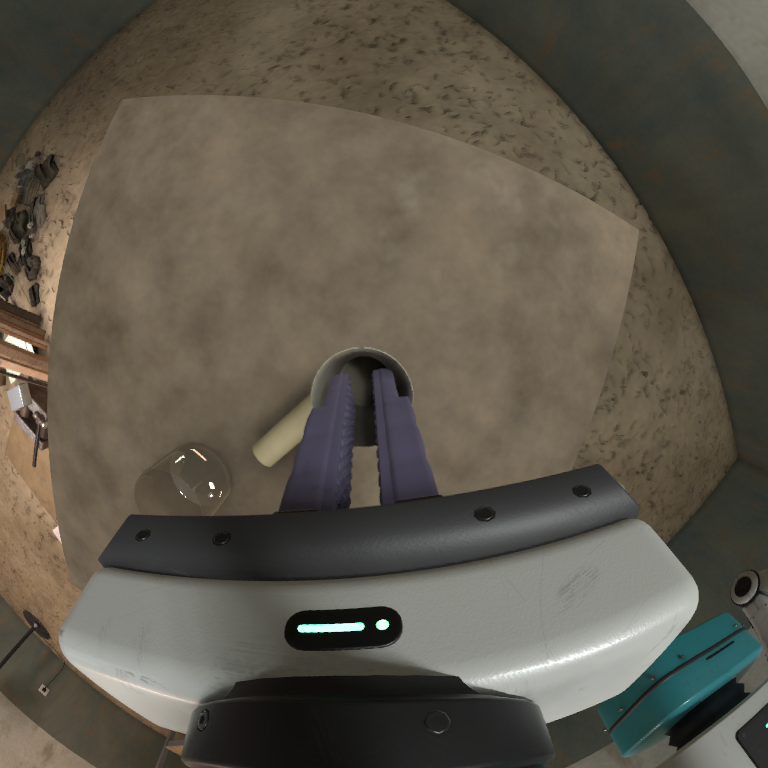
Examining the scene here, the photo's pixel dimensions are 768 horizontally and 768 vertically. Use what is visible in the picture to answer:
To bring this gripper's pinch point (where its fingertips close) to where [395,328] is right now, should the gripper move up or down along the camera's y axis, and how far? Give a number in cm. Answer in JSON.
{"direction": "up", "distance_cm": 5.8}

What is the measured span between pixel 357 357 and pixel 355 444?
0.066 m

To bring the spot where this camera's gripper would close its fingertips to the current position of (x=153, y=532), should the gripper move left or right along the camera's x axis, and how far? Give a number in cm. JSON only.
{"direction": "left", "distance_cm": 4.6}

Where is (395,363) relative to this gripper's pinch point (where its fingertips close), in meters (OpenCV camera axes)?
(0.018, -0.015, -0.022)

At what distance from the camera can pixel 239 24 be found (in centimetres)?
85.3

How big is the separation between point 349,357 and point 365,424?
4.2 centimetres

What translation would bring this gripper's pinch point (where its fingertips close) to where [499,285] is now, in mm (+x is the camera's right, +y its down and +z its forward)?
(130, -104, 130)

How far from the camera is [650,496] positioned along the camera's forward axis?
51.38 inches

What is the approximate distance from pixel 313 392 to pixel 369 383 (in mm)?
59

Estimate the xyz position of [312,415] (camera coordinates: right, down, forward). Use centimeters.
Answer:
(-3.1, 1.4, 15.3)

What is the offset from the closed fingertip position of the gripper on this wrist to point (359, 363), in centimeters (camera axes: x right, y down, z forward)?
(-0.4, -1.8, 2.8)

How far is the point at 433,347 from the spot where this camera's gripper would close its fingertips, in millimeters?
157

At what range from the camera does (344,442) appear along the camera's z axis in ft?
0.453

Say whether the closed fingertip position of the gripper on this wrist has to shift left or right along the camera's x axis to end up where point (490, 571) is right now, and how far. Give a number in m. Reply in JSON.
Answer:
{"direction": "right", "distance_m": 0.031}

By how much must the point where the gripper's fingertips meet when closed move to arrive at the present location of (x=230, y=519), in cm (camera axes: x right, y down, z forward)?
(-2.5, 2.9, -13.2)

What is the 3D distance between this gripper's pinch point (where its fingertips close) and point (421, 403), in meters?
0.158

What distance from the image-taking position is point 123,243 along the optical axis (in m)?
0.310

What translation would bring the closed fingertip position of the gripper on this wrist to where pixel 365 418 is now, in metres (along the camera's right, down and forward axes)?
(0.000, 0.018, 0.015)

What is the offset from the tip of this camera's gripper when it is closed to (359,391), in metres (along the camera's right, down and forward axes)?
(-0.005, 0.001, 0.031)

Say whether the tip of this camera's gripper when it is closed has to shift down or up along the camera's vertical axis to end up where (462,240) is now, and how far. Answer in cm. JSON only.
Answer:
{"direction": "up", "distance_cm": 14.8}
